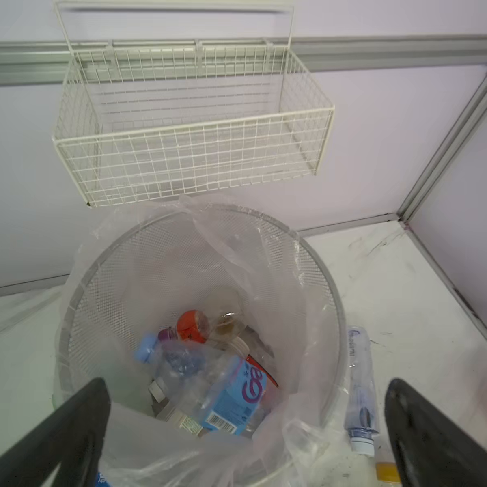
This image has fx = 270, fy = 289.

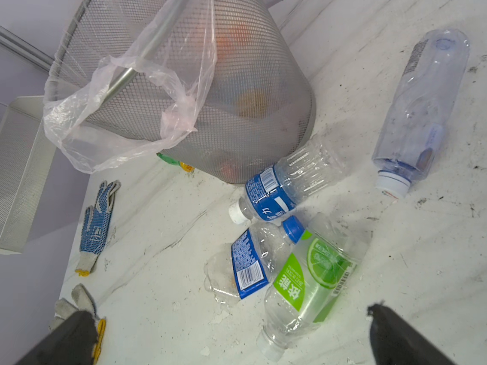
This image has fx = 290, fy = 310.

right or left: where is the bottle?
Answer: right
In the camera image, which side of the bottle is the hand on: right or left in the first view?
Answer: left
